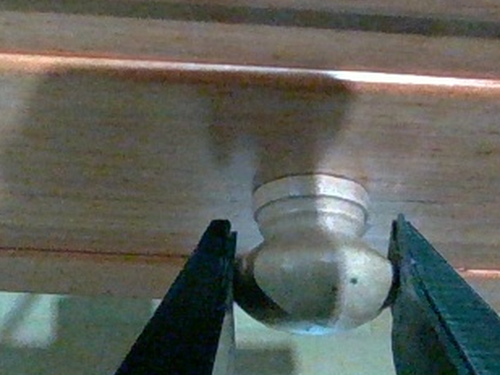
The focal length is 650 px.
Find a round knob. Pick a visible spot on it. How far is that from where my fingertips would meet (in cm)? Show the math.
Where the fingertips would meet: at (306, 248), depth ~ 10.2 cm
Round knob: at (313, 278), depth ~ 8.6 cm
Forward = object depth - fingertip depth = 8.6 - 10.2 = -1.6 cm
Right of the fingertips ~ -0.1 cm
Down from the fingertips ~ 0.1 cm
Distance = sqrt(forward**2 + right**2 + down**2) = sqrt((-1.6)**2 + (-0.1)**2 + 0.1**2) = 1.6 cm
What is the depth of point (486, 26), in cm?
7.0
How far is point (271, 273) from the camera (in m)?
0.09
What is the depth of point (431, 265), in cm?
8.4
